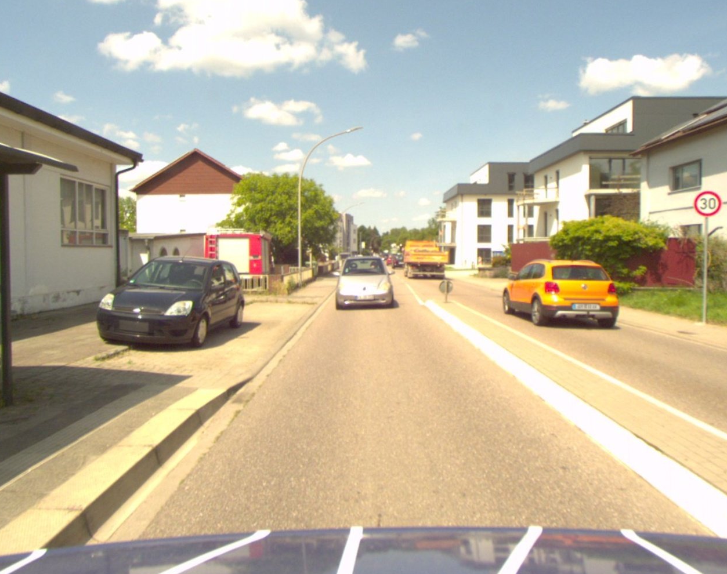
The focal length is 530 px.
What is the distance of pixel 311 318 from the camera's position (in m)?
14.4

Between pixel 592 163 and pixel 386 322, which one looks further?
pixel 592 163

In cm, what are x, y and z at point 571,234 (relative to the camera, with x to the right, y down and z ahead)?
(736, -188, 1866)

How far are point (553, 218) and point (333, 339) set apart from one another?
42.9m

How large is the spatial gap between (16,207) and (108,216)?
4631mm

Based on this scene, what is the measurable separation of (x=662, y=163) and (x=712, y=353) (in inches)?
877

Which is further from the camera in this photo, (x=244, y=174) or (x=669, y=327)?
(x=244, y=174)

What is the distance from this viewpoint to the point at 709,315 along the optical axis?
12.4 metres

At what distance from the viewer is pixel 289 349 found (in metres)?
9.78

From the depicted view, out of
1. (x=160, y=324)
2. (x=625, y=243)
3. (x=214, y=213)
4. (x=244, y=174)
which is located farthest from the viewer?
(x=214, y=213)

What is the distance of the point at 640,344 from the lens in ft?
33.2

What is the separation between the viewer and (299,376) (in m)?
7.55

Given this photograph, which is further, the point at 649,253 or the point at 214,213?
the point at 214,213

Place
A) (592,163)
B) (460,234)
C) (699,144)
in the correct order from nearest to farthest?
(699,144)
(592,163)
(460,234)

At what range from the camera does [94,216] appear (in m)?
16.0

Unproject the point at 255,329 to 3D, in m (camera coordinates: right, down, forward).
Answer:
(-2.46, 0.94, 12.02)

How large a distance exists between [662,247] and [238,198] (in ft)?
95.6

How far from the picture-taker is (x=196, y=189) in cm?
4055

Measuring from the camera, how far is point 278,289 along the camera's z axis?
66.5 ft

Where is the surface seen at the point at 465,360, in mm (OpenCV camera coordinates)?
(1575, 1119, 8250)

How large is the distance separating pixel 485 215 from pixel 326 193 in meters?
37.1

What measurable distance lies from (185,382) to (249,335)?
14.0 ft

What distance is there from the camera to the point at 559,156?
150 feet
